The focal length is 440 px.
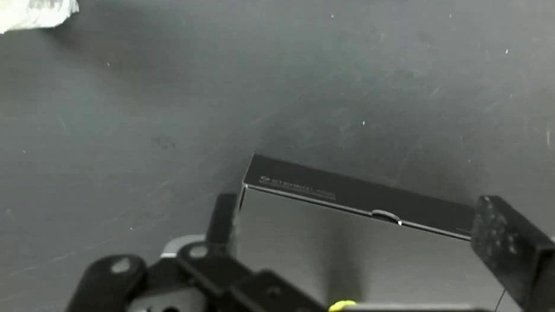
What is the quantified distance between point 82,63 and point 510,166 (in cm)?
35.9

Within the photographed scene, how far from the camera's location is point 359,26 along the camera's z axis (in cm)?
33.6

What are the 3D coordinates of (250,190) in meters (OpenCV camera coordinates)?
(-0.018, 0.024, 0.294)

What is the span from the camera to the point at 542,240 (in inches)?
5.00

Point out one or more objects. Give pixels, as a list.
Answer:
- cap (341, 305)

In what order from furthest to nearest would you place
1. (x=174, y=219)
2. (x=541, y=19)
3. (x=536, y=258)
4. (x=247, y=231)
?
(x=174, y=219) → (x=541, y=19) → (x=247, y=231) → (x=536, y=258)

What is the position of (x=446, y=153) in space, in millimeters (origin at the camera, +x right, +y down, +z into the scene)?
(140, -2, 361)

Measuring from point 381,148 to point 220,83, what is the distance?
5.62 inches

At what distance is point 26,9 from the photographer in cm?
28.5

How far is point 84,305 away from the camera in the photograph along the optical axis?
0.093 meters

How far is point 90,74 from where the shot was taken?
0.354 meters

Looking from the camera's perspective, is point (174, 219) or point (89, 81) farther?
point (174, 219)

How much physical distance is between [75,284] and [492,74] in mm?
409

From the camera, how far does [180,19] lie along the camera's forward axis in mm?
340

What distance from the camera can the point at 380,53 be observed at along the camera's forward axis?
1.120 ft

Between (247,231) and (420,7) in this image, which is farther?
(420,7)

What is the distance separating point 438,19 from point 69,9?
28.1 centimetres

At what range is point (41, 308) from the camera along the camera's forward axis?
0.418 metres
